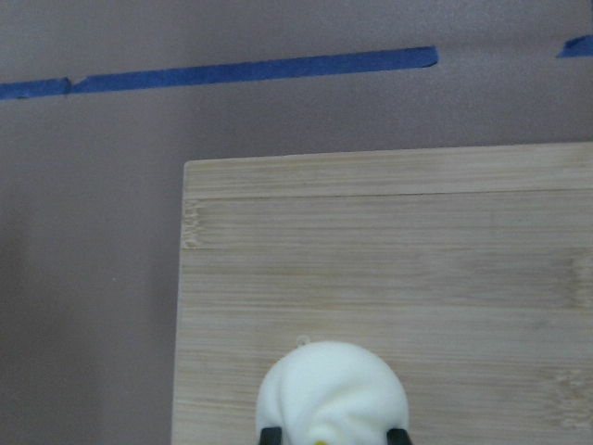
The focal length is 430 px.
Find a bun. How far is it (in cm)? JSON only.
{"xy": [332, 389], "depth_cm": 14.8}
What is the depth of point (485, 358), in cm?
16.6
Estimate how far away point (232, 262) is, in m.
0.191
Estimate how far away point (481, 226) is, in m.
0.173
